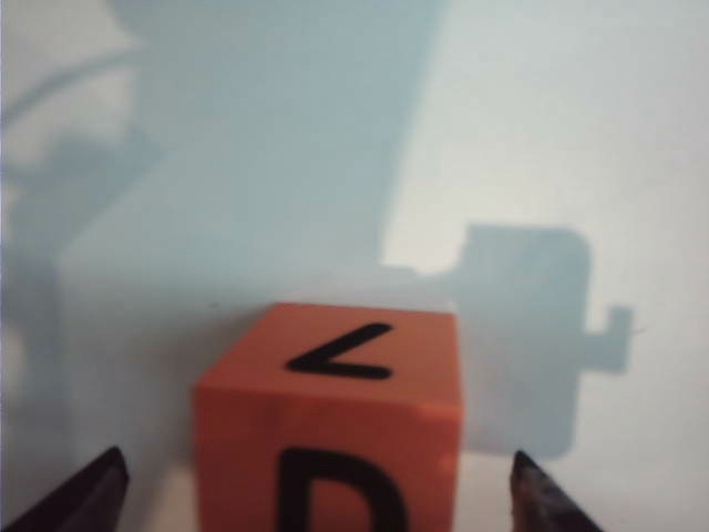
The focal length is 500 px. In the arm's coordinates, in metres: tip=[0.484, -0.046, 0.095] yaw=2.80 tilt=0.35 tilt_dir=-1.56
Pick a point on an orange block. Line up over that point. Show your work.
Orange block: pixel (334, 421)
Spot straight below the gripper: (314, 468)
Gap right in the image ≈ 0.005 m
Gap up in the image ≈ 0.011 m
Image right, in the arm's axes = (cos(yaw), sin(yaw)) = (cos(2.80), sin(2.80)) = (-0.942, 0.335)
Image up, in the arm's axes = (-sin(yaw), cos(yaw)) = (-0.335, -0.942)
Move = gap right * image right + gap up * image up = 0.005 * (-0.942, 0.335) + 0.011 * (-0.335, -0.942) = (-0.008, -0.009) m
Target = tip + move = (0.484, -0.046) + (-0.008, -0.009) = (0.476, -0.055) m
Length of the move = sqrt((-0.008)^2 + (-0.009)^2) = 0.012 m
Lined up already (within 0.02 m)? 0.012 < 0.02, so yes
